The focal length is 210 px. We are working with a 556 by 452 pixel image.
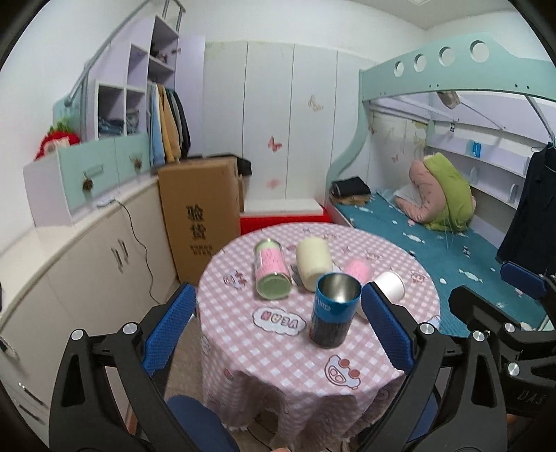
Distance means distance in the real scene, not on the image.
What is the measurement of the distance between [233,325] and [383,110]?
6.900 ft

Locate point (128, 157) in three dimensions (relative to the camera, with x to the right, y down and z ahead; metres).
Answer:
(-0.804, -0.355, 0.896)

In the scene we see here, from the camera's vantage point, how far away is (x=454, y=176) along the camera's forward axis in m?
1.243

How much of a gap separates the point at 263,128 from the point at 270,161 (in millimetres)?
299

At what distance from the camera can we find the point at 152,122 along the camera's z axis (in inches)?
41.44

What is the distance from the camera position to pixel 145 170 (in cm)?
109.8

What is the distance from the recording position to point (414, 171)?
1.524 metres

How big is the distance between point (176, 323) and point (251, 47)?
202.1 cm

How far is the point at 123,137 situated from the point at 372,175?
205.3 centimetres

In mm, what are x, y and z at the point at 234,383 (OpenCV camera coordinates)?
(-72, 262, 273)

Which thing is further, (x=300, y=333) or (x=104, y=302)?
(x=104, y=302)

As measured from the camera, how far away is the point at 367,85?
141.8 centimetres

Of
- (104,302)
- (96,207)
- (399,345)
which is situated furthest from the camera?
(96,207)

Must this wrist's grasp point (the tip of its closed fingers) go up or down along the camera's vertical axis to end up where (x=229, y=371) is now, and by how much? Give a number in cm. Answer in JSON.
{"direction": "down", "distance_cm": 19.9}

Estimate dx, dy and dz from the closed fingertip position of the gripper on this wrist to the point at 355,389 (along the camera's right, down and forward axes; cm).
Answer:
(11.0, 20.1, 9.1)

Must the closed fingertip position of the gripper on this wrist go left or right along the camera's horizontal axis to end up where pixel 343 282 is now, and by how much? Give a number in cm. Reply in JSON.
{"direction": "right", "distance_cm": 9.4}

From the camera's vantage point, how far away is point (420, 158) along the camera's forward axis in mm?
1876

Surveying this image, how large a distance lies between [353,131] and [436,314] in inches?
70.91

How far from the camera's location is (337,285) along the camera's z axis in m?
0.289

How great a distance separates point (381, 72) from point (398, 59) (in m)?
0.247

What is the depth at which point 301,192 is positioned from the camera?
195.8 centimetres

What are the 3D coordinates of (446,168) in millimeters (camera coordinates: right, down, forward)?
(1364, -447, 1288)

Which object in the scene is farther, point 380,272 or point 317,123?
point 317,123

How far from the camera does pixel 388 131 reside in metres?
1.748

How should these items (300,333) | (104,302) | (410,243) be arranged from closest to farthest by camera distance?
(300,333), (104,302), (410,243)

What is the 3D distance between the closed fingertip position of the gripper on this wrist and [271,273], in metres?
0.258

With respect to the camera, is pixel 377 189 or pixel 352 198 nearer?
pixel 352 198
